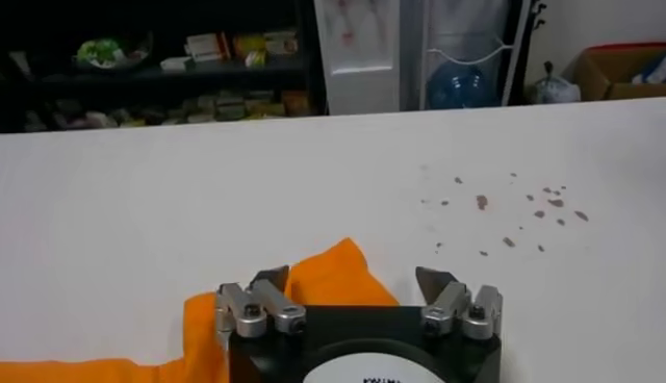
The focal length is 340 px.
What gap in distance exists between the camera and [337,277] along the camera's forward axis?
0.239 meters

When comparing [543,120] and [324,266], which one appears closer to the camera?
[324,266]

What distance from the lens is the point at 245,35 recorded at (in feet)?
5.214

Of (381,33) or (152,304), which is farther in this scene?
(381,33)

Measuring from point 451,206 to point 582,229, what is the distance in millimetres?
94

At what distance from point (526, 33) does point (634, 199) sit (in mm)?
1456

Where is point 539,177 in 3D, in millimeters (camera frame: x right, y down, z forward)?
(177, -17, 295)

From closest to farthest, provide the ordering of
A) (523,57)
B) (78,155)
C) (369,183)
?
(369,183) → (78,155) → (523,57)

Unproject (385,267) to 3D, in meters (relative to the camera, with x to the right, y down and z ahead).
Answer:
(0.036, 0.051, 0.246)

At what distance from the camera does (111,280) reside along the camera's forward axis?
0.871 feet

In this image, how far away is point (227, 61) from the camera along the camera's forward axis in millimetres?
1569

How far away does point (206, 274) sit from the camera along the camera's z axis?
0.259 m

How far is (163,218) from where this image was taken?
12.28 inches

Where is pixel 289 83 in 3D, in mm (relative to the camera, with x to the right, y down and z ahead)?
(-232, -574, 1734)

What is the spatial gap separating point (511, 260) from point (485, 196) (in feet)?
0.217

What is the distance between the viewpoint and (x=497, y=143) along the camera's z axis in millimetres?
336

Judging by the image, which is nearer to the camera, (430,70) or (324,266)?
(324,266)

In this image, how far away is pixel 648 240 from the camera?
236 millimetres

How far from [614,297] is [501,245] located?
0.070 meters

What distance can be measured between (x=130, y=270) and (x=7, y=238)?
0.488ft

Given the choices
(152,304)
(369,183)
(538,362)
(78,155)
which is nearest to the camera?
(538,362)

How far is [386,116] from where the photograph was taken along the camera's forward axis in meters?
0.396

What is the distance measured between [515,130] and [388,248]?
20.1 centimetres
